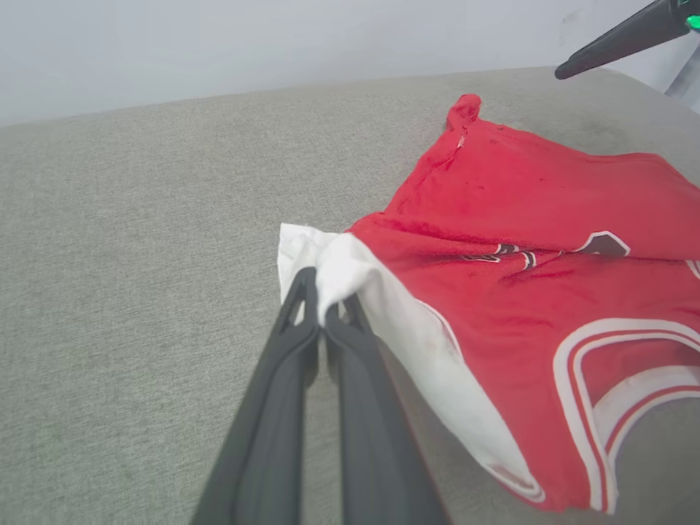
Input: Tell me how far into the scene the spot at (175, 128) sits, measured from the camera.
Output: 35.7 cm
Input: Answer this for the image: the spot at (694, 203) closer to the camera than the spot at (572, 298)?
Output: No
Input: Which has the lower depth value, the spot at (493, 25) or the spot at (440, 144)?
Output: The spot at (440, 144)
